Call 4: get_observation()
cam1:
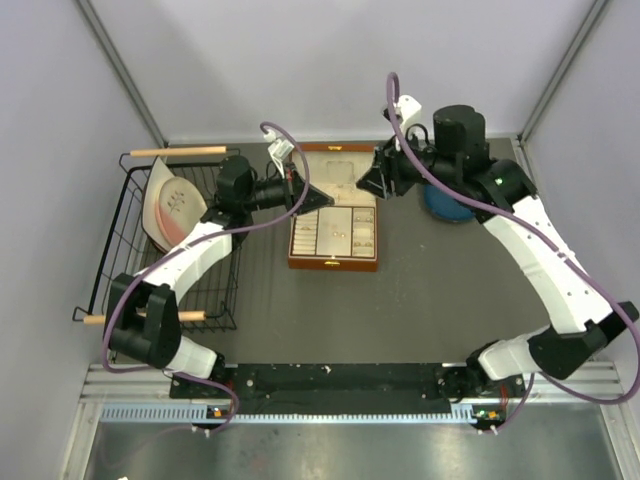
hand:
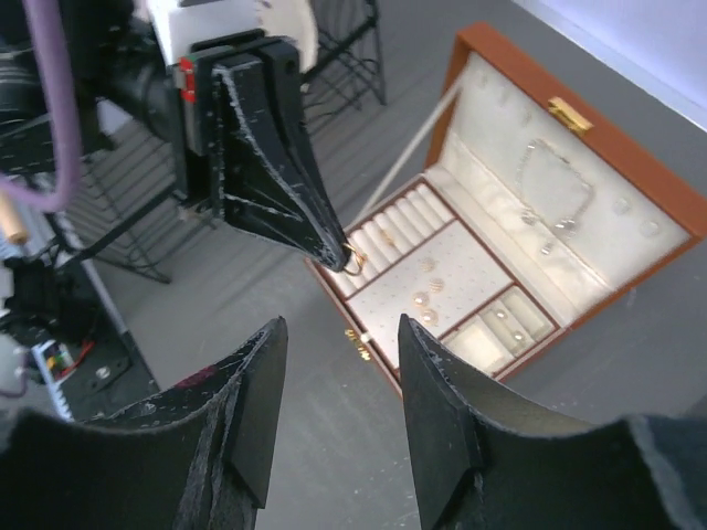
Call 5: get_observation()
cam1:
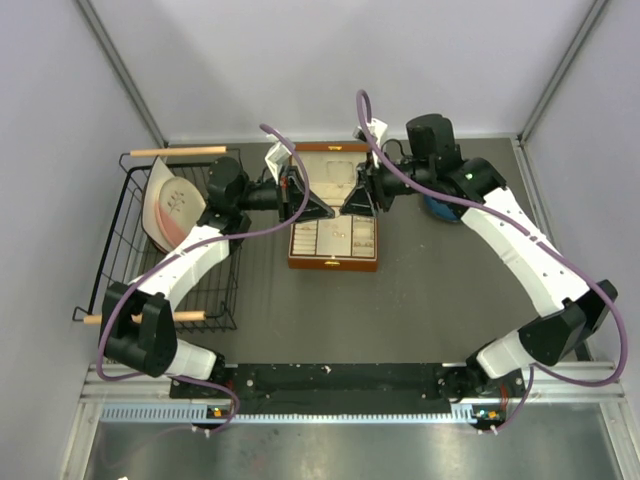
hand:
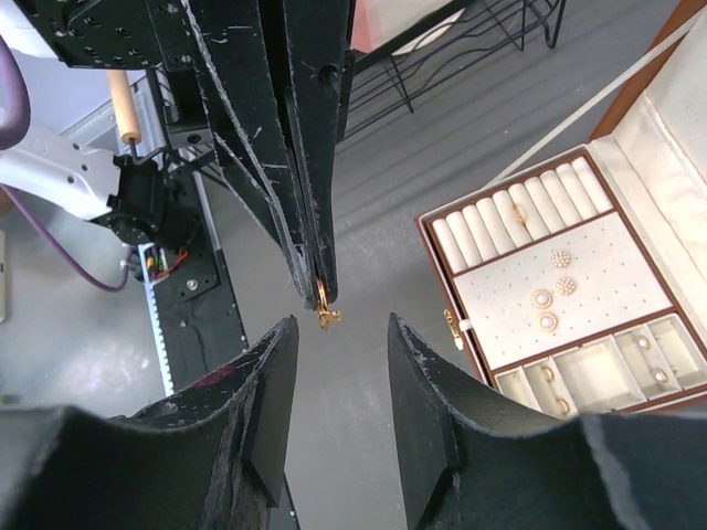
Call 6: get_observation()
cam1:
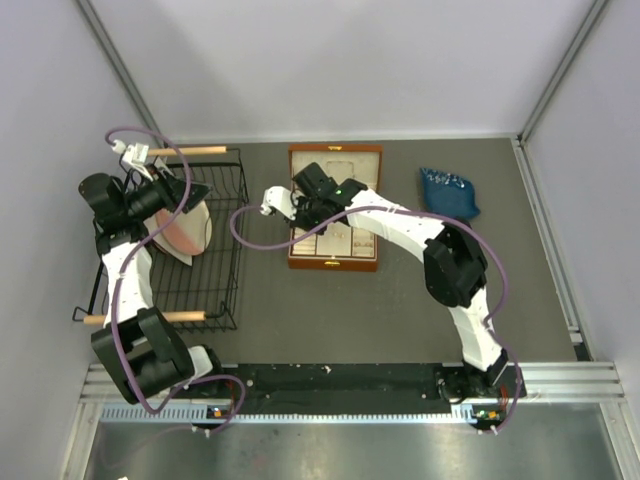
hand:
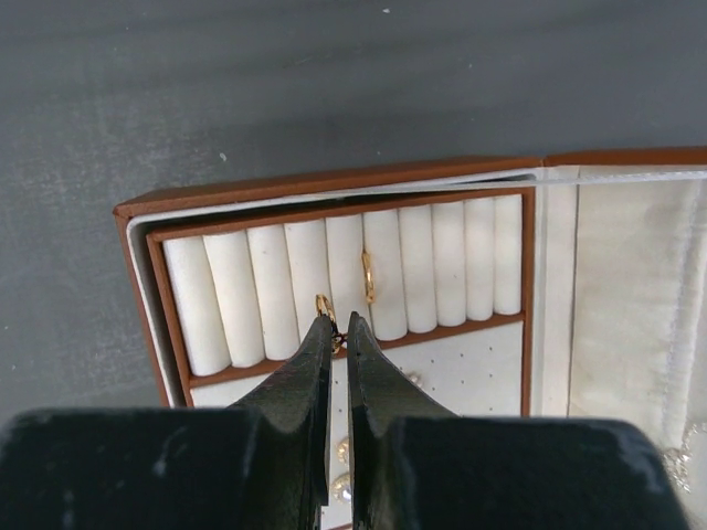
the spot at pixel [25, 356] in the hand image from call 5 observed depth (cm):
66.2
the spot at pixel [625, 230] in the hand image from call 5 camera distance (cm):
35.7
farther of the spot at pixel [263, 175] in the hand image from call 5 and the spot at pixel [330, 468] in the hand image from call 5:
spot at pixel [330, 468] in the hand image from call 5
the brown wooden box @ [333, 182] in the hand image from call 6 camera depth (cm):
16.8
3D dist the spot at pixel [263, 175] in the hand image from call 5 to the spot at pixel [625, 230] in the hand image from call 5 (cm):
33.3
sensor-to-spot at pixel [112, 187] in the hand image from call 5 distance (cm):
45.0
